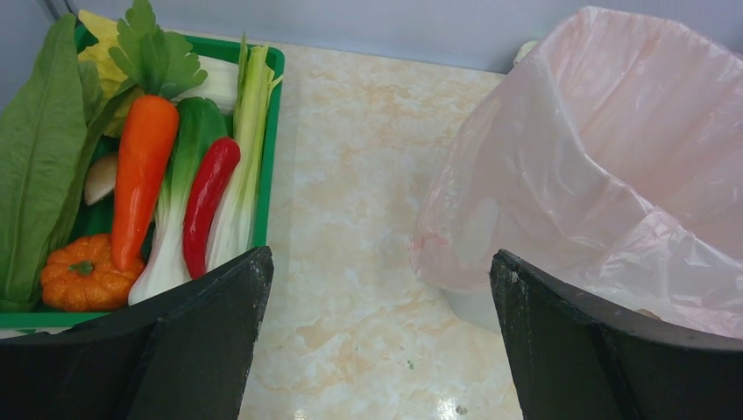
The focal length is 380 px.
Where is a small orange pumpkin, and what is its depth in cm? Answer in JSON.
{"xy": [86, 286], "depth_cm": 32.1}
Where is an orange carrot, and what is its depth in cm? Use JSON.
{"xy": [151, 124], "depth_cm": 36.1}
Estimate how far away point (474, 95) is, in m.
0.643
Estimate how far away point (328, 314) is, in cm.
41.0
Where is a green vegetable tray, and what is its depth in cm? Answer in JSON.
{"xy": [47, 319], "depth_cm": 29.8}
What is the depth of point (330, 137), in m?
0.530
